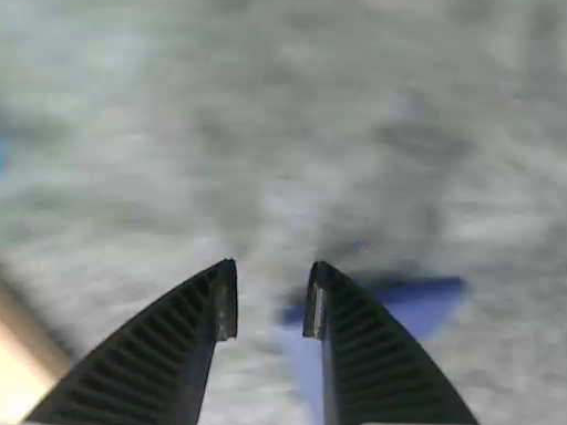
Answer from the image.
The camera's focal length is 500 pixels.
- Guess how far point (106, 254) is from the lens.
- 128 mm
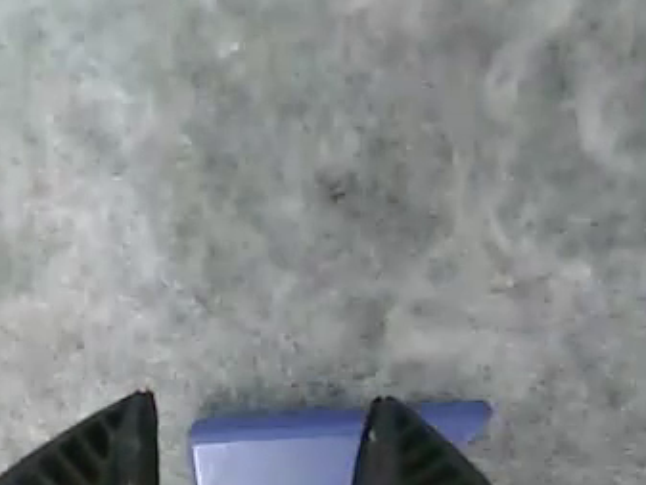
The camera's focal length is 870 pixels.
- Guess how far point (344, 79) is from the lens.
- 131 mm
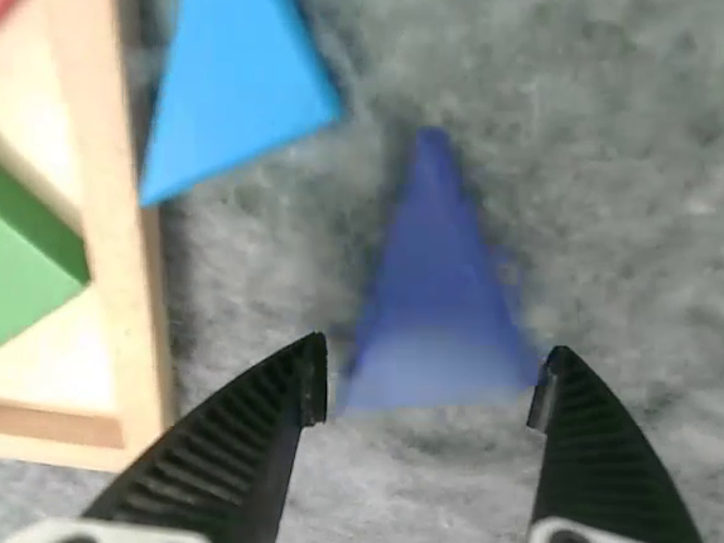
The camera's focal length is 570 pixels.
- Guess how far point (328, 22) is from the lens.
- 87 mm
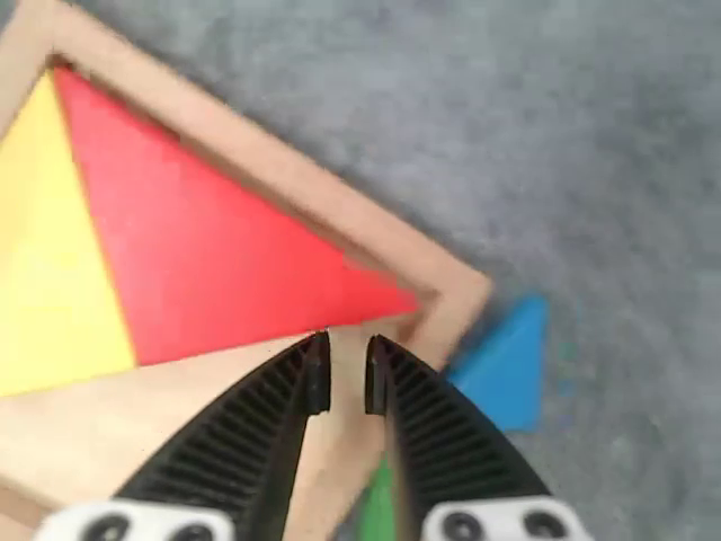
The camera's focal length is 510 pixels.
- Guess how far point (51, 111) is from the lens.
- 114 mm
